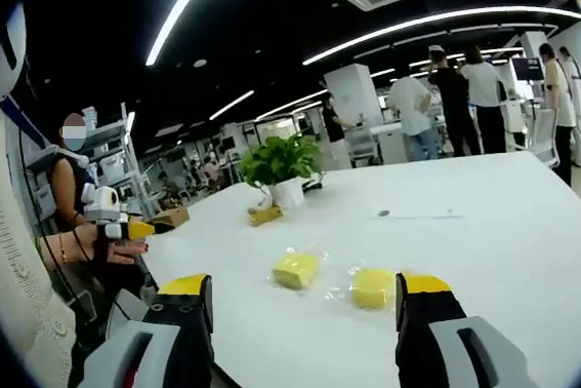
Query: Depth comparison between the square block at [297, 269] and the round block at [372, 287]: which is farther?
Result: square block
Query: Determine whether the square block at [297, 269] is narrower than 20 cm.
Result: yep
